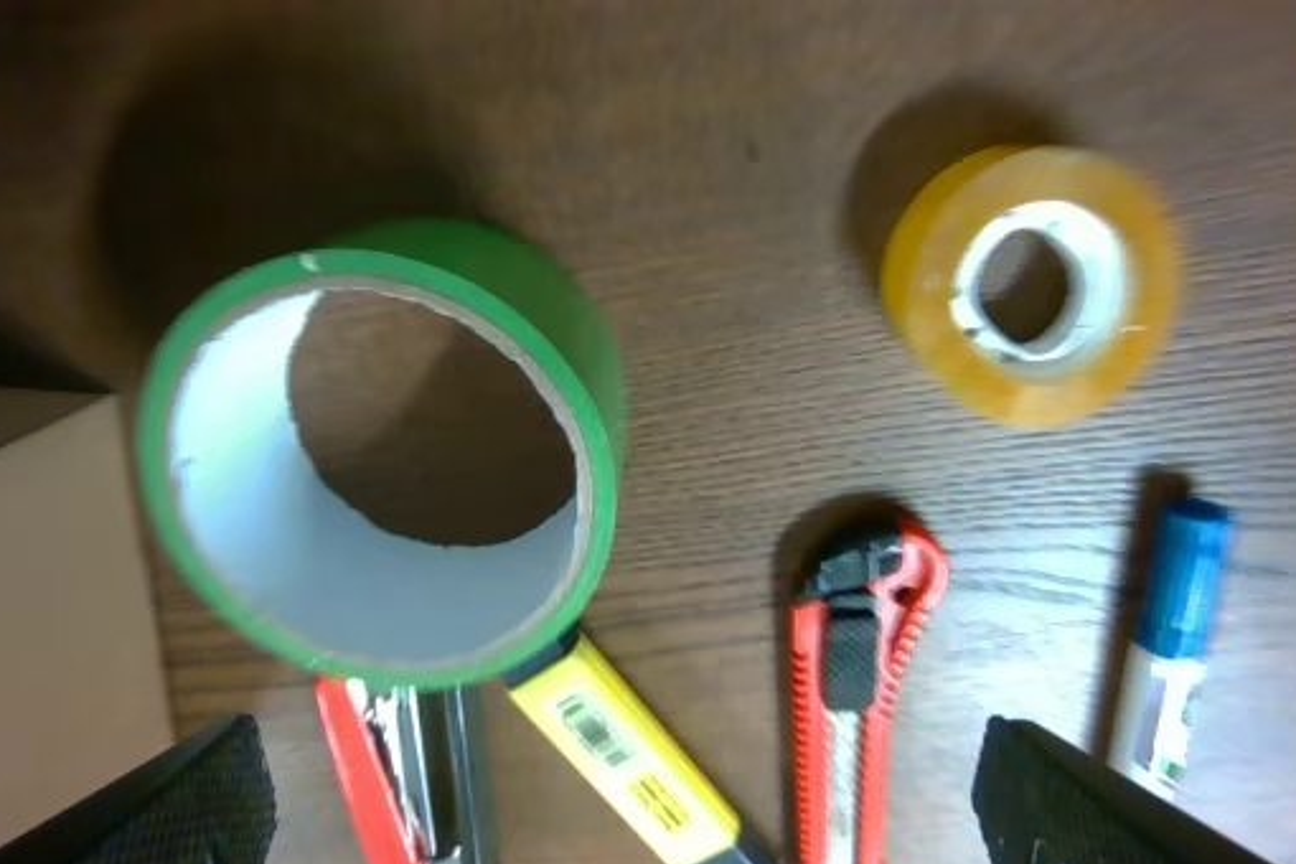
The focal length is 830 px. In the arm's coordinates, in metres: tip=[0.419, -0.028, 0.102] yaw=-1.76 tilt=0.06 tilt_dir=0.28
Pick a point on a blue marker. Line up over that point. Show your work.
Blue marker: at (1165, 669)
Where the gripper would land: (645, 428)
Error right in the image ≈ 0.130 m
Error up in the image ≈ -0.057 m
Image right, in the arm's axes = (cos(yaw), sin(yaw)) = (cos(-1.76), sin(-1.76)) = (-0.188, -0.982)
Image up, in the arm's axes = (-sin(yaw), cos(yaw)) = (0.982, -0.188)
Move = error right * image right + error up * image up = 0.130 * (-0.188, -0.982) + (-0.057) * (0.982, -0.188) = (-0.080, -0.117) m
Target = tip + move = (0.419, -0.028) + (-0.080, -0.117) = (0.339, -0.145) m
Length of the move = sqrt((-0.080)^2 + (-0.117)^2) = 0.142 m
Lined up already (within 0.02 m)? 0.142 >= 0.02, so no
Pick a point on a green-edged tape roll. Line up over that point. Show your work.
Green-edged tape roll: at (379, 608)
Where the gripper would land: (645, 428)
Error right in the image ≈ -0.058 m
Error up in the image ≈ -0.031 m
Image right, in the arm's axes = (cos(yaw), sin(yaw)) = (cos(-1.76), sin(-1.76)) = (-0.188, -0.982)
Image up, in the arm's axes = (-sin(yaw), cos(yaw)) = (0.982, -0.188)
Move = error right * image right + error up * image up = -0.058 * (-0.188, -0.982) + (-0.031) * (0.982, -0.188) = (-0.020, 0.063) m
Target = tip + move = (0.419, -0.028) + (-0.020, 0.063) = (0.399, 0.035) m
Length of the move = sqrt((-0.020)^2 + 0.063^2) = 0.066 m
Lined up already (within 0.02 m)? 0.066 >= 0.02, so no
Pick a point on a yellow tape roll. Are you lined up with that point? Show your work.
Yellow tape roll: at (1058, 191)
Where the gripper would land: (645, 428)
Error right in the image ≈ 0.079 m
Error up in the image ≈ 0.057 m
Image right, in the arm's axes = (cos(yaw), sin(yaw)) = (cos(-1.76), sin(-1.76)) = (-0.188, -0.982)
Image up, in the arm's axes = (-sin(yaw), cos(yaw)) = (0.982, -0.188)
Move = error right * image right + error up * image up = 0.079 * (-0.188, -0.982) + 0.057 * (0.982, -0.188) = (0.041, -0.088) m
Target = tip + move = (0.419, -0.028) + (0.041, -0.088) = (0.460, -0.116) m
Length of the move = sqrt(0.041^2 + (-0.088)^2) = 0.097 m
Lined up (within 0.02 m)? 0.097 >= 0.02, so no
